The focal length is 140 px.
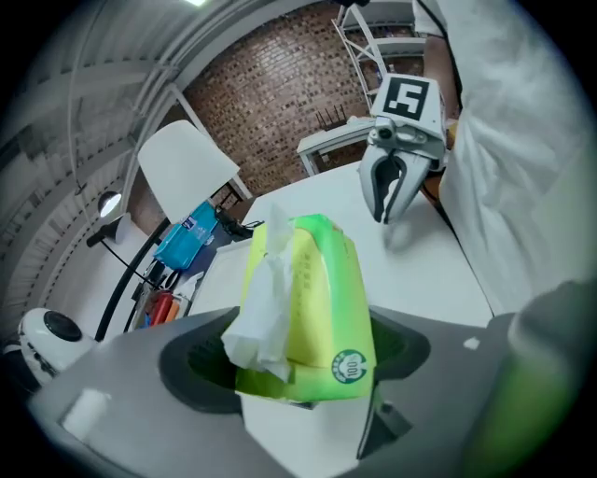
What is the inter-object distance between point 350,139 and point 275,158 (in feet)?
4.144

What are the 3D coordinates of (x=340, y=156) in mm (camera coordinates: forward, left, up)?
(1744, -578, 1129)

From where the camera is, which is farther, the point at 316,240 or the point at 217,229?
the point at 217,229

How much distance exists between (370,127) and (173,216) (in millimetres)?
1582

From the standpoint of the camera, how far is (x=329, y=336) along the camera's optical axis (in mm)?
72

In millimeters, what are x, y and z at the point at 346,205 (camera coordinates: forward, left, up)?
(354, -125, 84)

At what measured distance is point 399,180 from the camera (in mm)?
155

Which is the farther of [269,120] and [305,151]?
[269,120]

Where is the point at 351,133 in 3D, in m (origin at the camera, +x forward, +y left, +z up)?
(1.091, -0.487, 0.982)

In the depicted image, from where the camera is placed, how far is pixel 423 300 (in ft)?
0.489

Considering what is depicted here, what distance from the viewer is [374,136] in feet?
0.515

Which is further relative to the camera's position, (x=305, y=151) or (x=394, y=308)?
(x=305, y=151)

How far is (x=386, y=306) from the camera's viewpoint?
0.556ft

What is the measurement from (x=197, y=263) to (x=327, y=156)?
1.953 m

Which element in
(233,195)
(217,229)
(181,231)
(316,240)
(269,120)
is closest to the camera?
(316,240)

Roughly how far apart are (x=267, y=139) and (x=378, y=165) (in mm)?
2217

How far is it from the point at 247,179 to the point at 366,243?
8.293ft

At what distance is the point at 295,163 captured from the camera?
2.050 metres

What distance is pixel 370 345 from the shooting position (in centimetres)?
7.2

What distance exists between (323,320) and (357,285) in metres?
0.035

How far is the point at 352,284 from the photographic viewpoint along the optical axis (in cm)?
9.2

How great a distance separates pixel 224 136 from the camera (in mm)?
1793

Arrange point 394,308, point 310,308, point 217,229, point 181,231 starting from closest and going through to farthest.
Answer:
point 310,308 → point 394,308 → point 181,231 → point 217,229
